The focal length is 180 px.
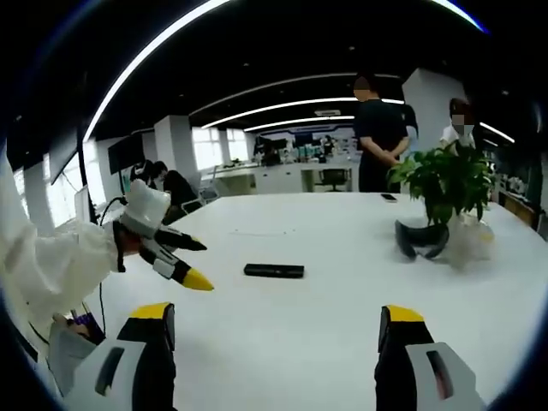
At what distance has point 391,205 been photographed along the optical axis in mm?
745

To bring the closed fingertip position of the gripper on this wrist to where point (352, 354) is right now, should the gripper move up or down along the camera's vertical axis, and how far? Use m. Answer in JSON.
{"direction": "down", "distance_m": 0.151}

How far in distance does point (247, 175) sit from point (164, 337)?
10.074 ft

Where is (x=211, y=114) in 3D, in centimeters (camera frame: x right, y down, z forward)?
(-167.3, -277.1, 393.9)

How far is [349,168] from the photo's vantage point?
2.46m

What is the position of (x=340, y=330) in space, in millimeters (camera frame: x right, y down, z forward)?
(111, 187, 252)

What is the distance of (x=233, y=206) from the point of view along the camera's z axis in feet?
3.43

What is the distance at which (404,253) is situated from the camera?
0.38 meters

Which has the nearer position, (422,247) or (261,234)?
(422,247)

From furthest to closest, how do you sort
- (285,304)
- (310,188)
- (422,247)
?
1. (310,188)
2. (422,247)
3. (285,304)

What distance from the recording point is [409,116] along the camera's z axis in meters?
1.35

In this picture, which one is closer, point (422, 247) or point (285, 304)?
point (285, 304)

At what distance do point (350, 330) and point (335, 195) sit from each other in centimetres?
86.3

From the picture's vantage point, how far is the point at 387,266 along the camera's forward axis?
37.6 cm

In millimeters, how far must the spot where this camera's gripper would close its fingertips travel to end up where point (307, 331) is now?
196

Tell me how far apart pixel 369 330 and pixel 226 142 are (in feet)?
17.79

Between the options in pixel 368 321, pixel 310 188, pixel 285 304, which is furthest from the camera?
pixel 310 188

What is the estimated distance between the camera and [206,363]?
20.8 centimetres

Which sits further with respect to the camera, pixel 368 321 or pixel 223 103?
pixel 223 103

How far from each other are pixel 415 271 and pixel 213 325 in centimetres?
46.8

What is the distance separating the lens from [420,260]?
35.9cm

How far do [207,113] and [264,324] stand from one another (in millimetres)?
4889

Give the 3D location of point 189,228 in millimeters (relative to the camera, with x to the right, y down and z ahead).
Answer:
(-411, 40, 804)

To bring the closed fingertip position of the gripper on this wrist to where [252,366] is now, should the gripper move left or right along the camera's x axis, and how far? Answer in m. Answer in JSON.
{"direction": "left", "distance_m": 0.046}

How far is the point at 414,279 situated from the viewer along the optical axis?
0.31 metres

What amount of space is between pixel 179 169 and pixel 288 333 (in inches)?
155.76

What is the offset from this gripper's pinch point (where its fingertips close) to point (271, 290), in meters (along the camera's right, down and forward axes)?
(-0.018, 0.099, 0.245)
